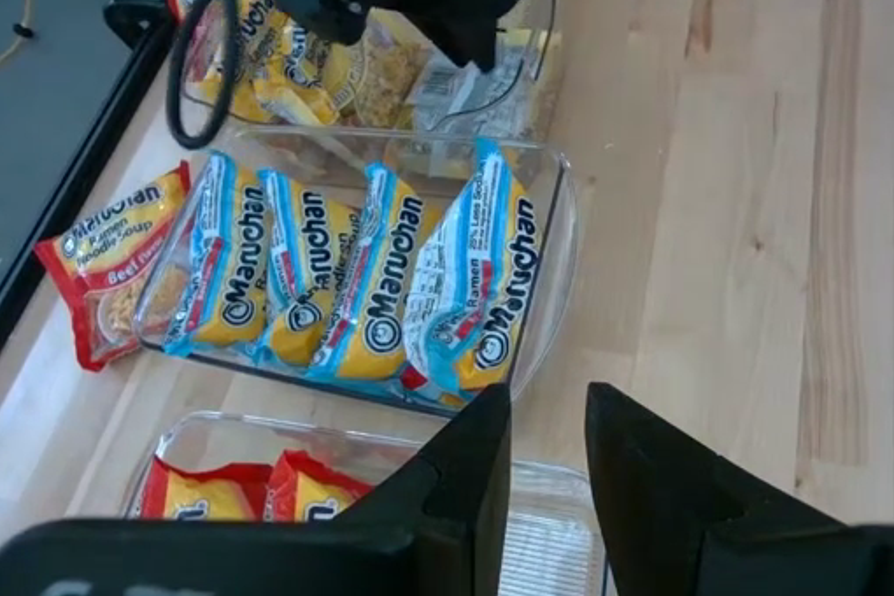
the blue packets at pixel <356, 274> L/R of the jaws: left
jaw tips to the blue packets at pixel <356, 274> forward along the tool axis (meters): 0.210
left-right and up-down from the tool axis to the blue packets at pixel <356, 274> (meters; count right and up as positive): (-0.088, -0.038)
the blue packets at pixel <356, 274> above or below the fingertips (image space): above
